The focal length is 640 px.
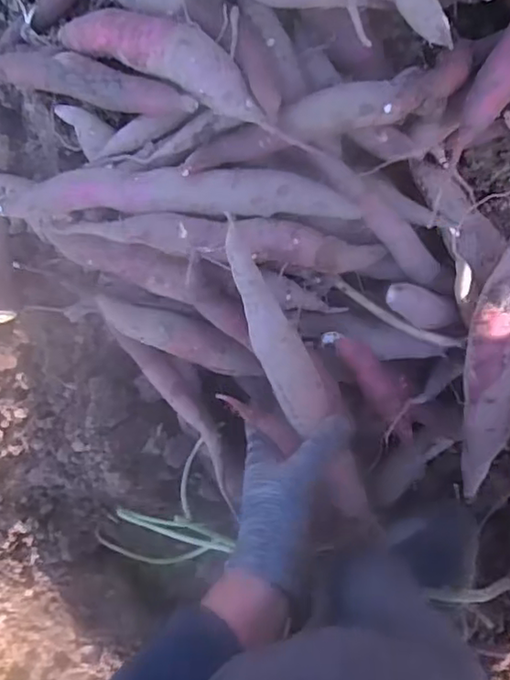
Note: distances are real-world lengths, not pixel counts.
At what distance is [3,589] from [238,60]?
1.505 feet

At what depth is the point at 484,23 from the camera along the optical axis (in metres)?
0.469

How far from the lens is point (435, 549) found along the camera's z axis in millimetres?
565

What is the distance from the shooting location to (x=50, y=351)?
57.2cm

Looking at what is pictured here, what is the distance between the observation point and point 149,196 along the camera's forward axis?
17.42 inches

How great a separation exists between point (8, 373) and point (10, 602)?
0.645ft

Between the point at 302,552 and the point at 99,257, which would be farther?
the point at 99,257

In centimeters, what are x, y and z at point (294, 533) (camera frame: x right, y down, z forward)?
(2.6, 12.9, 43.0)

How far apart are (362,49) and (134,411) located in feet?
1.088

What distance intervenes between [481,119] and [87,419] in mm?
367

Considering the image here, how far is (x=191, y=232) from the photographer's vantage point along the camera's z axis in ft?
1.445

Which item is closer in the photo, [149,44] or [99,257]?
[149,44]

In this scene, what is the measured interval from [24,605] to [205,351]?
27.2cm

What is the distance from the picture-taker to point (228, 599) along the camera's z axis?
0.401 m

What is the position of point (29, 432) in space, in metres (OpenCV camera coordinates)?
(-0.198, 0.080, 0.566)

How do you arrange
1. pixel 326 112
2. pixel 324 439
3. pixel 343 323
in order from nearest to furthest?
pixel 326 112, pixel 324 439, pixel 343 323

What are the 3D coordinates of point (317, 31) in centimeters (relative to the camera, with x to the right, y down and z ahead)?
(4.4, -21.6, 43.5)

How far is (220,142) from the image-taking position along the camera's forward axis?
442 millimetres

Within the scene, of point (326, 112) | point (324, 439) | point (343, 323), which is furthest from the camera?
point (343, 323)

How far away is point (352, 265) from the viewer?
46.4 centimetres

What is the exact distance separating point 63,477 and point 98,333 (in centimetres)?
12.6

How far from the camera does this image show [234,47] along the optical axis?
0.417 m

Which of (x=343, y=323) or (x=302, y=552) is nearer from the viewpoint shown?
(x=302, y=552)
